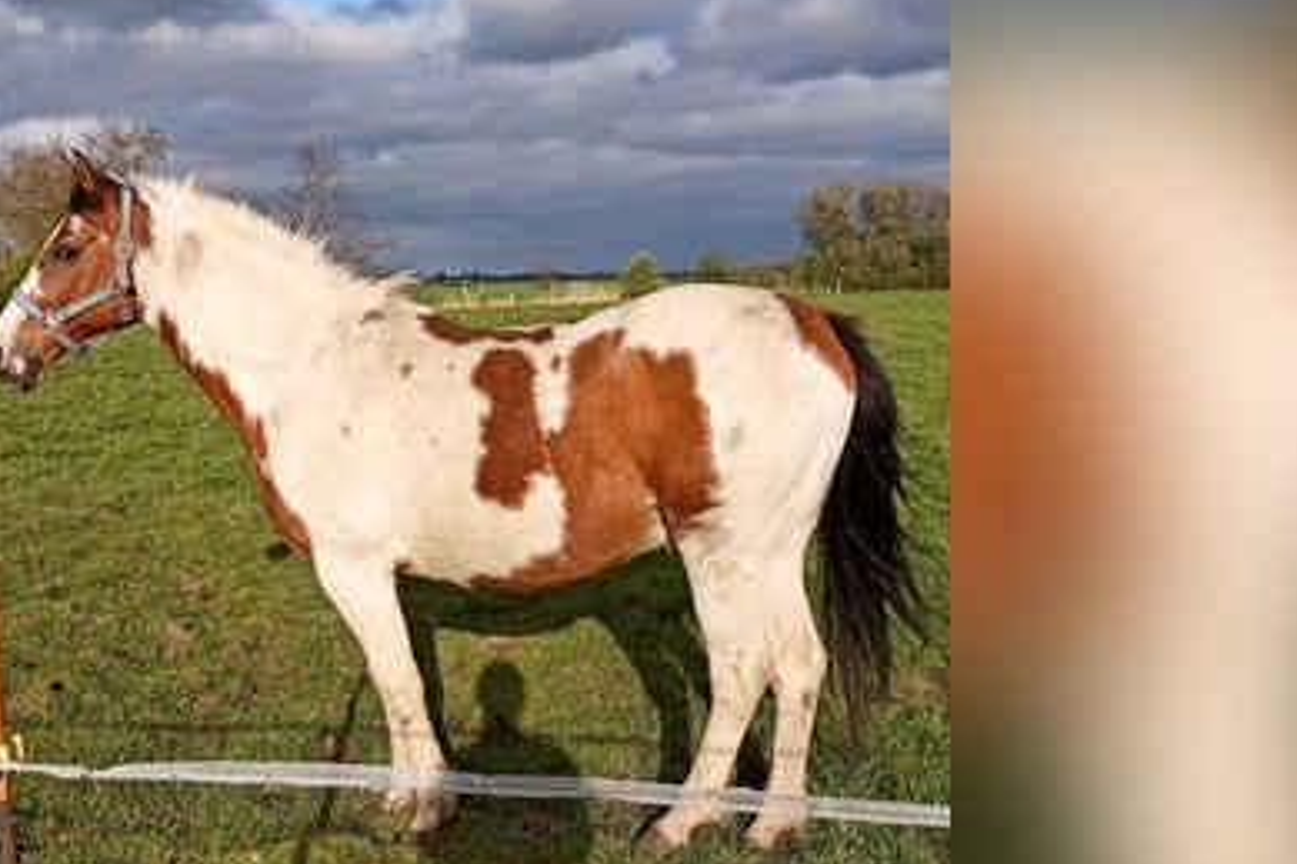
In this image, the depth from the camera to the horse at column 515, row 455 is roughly 488.5 cm.
